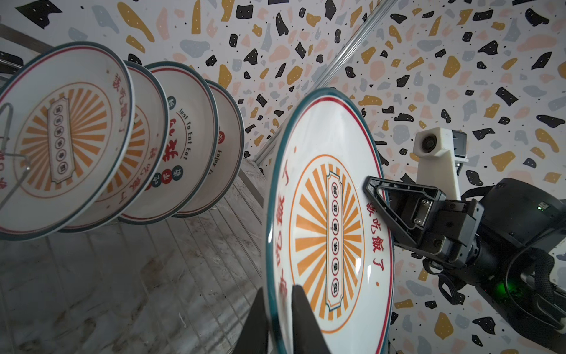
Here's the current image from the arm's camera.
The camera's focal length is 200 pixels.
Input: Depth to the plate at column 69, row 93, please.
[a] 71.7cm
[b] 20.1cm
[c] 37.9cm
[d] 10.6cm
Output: b
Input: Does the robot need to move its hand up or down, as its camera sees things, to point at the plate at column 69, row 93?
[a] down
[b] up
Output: b
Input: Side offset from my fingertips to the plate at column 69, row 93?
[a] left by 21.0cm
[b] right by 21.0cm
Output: a
